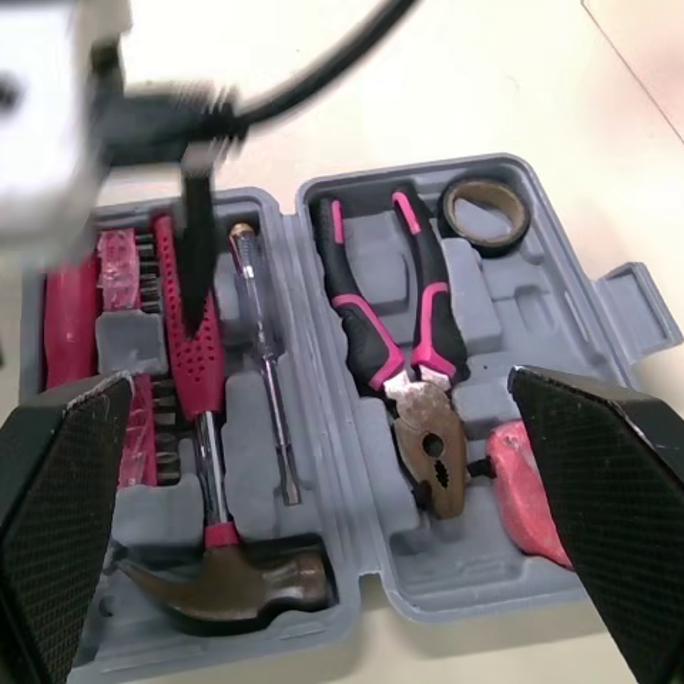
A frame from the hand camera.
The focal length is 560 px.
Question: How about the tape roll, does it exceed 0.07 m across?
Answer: no

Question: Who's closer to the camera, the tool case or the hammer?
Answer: I'd say the hammer.

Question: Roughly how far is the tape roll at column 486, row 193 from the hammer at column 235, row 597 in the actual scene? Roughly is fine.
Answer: Best guess: 0.22 m.

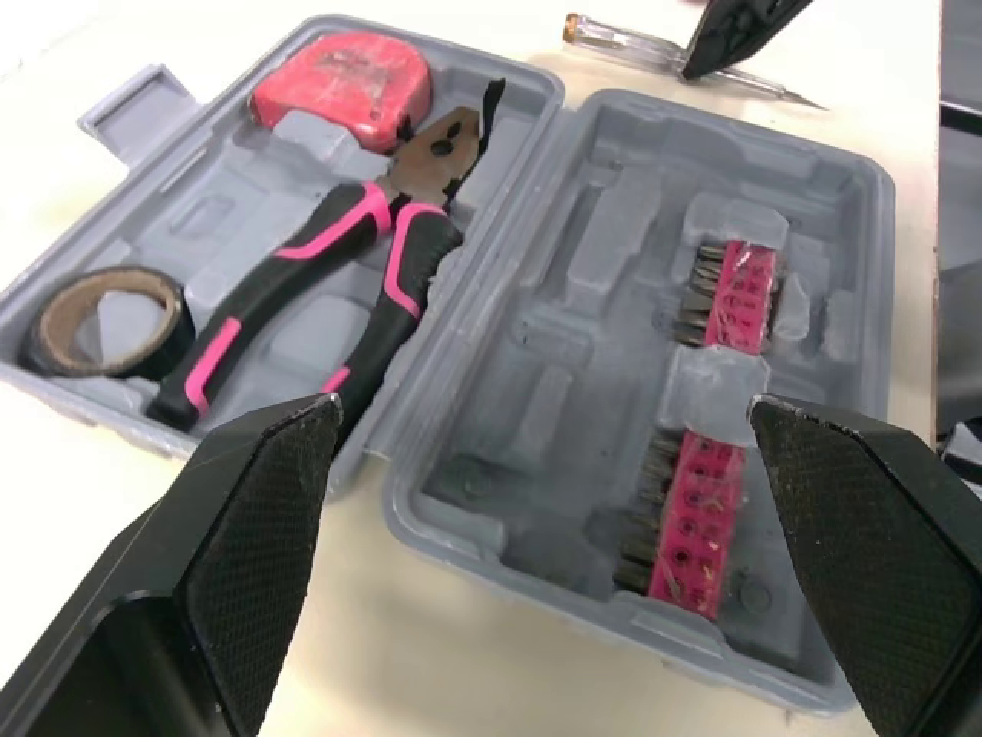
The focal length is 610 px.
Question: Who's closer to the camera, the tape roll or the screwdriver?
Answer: I'd say the tape roll.

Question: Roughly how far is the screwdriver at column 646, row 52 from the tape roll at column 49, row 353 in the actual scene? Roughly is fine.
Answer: Best guess: 0.27 m.

